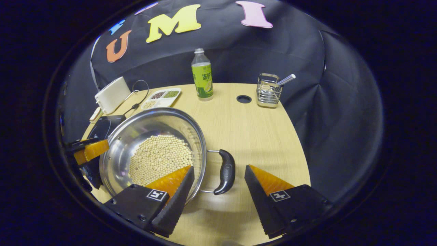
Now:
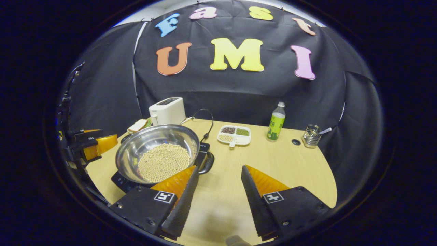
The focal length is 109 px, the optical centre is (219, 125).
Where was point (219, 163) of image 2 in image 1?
hidden
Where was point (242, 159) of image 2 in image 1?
hidden
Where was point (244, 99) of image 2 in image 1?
[183, 60]
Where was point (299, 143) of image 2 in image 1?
[248, 101]
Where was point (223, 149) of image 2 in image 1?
hidden
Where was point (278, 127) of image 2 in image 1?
[202, 79]
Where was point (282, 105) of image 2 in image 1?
[200, 51]
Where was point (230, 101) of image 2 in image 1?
[169, 67]
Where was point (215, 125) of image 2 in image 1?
[152, 94]
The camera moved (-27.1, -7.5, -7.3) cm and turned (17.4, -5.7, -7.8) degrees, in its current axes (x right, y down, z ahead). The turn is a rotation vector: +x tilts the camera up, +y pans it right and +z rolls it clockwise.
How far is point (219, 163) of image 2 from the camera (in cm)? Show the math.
Same point in image 1: hidden, so can't triangulate
Depth by eye ≈ 38.2 cm
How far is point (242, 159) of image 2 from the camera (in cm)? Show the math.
Same point in image 1: hidden, so can't triangulate
Depth by eye ≈ 39.9 cm
